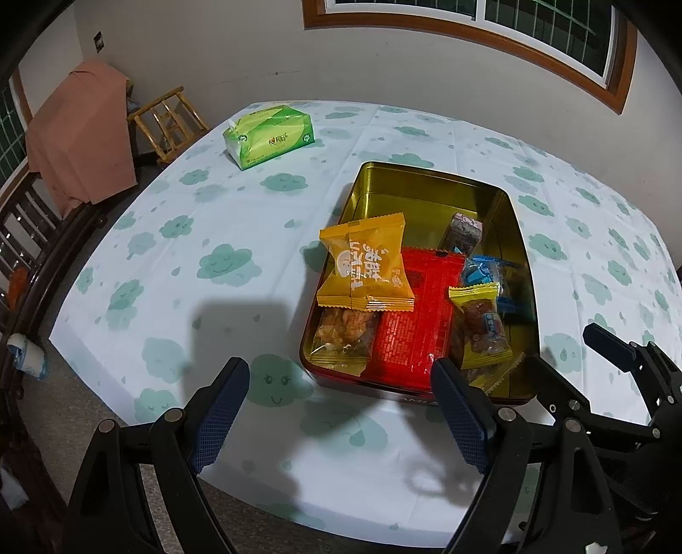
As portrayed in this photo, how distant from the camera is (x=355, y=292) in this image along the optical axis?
175 millimetres

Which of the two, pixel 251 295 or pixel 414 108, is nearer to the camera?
pixel 251 295

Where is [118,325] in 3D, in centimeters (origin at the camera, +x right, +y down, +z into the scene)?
(-26.9, 4.3, 23.4)

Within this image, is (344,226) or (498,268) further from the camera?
(498,268)

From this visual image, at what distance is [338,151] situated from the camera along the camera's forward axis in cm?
38.3

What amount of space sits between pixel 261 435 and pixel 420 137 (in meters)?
0.503

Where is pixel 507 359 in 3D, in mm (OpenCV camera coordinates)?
(119, 50, 155)

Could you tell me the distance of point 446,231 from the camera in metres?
0.230

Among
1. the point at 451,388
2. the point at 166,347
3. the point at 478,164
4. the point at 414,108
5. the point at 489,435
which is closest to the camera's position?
the point at 489,435

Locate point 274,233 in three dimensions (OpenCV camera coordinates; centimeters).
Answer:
(-7.5, -6.4, 29.0)

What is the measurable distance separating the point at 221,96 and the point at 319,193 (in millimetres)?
1454

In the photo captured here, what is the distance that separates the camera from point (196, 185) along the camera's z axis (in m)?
0.364

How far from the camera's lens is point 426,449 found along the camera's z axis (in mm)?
168

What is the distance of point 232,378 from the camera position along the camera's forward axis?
0.094 meters

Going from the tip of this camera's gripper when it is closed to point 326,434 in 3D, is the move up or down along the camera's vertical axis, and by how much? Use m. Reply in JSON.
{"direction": "down", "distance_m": 0.076}

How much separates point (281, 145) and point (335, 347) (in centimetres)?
33.7

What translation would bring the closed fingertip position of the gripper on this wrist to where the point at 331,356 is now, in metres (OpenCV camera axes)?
(-0.006, 0.014, 0.057)

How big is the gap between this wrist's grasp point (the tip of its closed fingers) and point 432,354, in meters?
0.072

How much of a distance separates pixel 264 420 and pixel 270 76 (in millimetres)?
1484

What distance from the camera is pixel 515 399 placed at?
0.446 ft

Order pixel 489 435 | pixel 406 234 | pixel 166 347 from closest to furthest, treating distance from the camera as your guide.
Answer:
pixel 489 435, pixel 166 347, pixel 406 234

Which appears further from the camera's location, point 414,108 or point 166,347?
point 414,108

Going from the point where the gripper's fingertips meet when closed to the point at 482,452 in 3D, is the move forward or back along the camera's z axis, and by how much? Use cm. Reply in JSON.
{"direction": "back", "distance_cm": 7.1}

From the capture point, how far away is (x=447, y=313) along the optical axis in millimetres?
175

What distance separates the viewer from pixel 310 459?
0.169m

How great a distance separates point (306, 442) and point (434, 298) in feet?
0.475

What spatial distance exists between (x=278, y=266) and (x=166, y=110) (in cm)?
167.1
